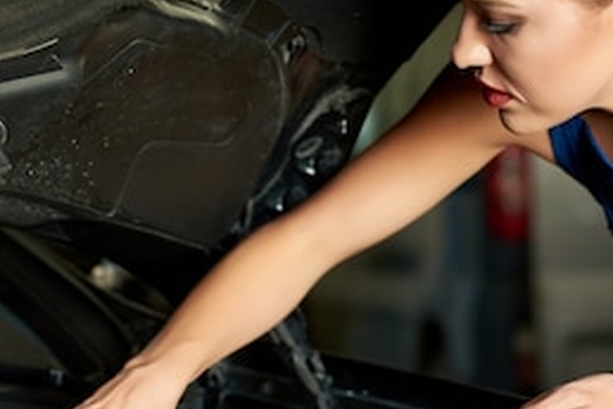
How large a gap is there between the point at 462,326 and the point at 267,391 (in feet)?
10.4

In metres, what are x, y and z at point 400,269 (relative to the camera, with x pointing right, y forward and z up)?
(0.29, 5.24, -0.20)

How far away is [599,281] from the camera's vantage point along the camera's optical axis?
188 inches

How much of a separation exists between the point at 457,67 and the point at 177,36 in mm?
278

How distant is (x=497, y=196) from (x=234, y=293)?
10.4 feet

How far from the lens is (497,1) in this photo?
1.48 meters

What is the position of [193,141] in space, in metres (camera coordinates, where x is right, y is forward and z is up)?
(-0.11, 1.69, 0.06)

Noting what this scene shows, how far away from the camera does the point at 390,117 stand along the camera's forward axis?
2151 mm

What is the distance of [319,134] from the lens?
1819mm

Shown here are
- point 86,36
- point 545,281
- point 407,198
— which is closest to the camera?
point 86,36

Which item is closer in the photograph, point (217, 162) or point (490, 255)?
point (217, 162)

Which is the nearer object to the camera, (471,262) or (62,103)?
(62,103)

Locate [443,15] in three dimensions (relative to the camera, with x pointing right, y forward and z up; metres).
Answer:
(0.14, 1.74, 0.19)

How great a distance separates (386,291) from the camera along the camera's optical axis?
530 cm

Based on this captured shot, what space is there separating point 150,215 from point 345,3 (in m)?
0.29

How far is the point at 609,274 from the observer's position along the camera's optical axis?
15.7 feet

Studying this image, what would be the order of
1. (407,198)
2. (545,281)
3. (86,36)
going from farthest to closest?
(545,281) > (407,198) > (86,36)

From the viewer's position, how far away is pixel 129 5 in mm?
1515

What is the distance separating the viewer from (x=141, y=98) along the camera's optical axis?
63.1 inches

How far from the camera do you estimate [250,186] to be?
179cm

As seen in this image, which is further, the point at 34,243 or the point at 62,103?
the point at 34,243

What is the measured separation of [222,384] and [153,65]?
49 centimetres

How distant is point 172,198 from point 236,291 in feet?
0.37
